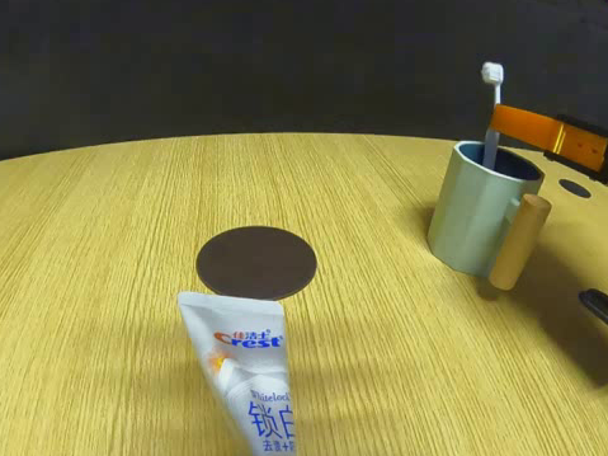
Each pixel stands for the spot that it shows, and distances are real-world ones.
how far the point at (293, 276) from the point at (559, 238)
0.352 m

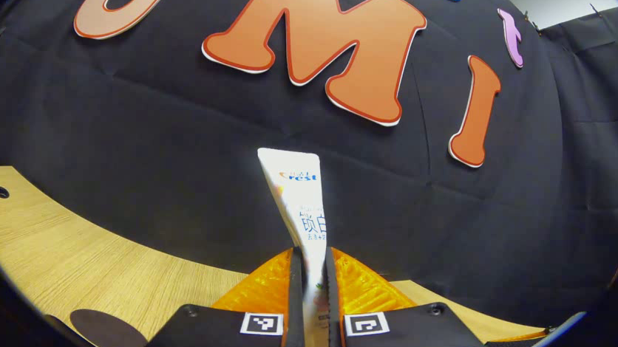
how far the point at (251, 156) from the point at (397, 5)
0.473 m

